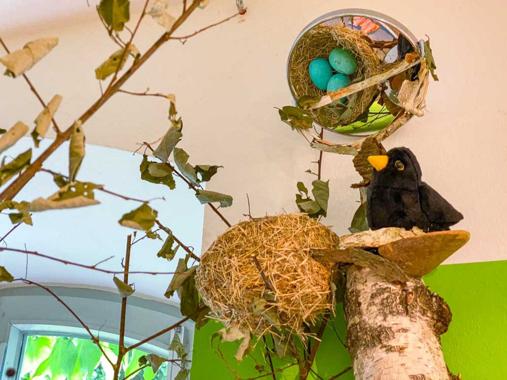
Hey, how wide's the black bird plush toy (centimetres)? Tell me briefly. Something like 8.6 cm.
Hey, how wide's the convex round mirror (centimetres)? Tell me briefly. Something like 19.5 cm.
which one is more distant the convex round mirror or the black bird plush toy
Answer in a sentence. It would be the convex round mirror.
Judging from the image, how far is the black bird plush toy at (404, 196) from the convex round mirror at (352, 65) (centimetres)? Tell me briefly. Roughly 31.0 cm in a straight line.
